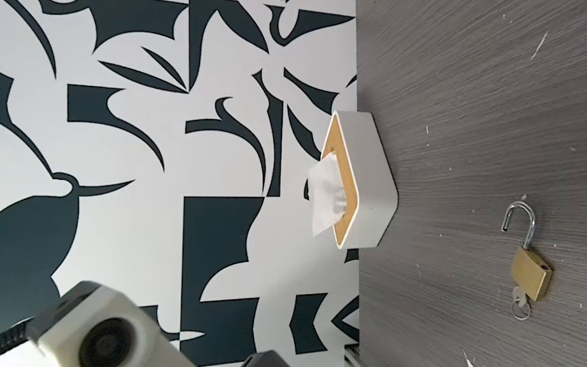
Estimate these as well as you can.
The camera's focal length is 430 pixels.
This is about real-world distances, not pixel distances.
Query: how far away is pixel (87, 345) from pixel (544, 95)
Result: Roughly 334 mm in a straight line.
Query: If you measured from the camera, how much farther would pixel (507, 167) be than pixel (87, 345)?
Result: Pixel (507, 167) is 182 mm farther back.
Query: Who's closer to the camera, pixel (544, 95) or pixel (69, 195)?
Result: Pixel (544, 95) is in front.
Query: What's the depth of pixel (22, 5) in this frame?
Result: It's about 710 mm away.
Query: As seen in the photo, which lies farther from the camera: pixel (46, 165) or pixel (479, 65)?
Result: Pixel (46, 165) sits farther back.
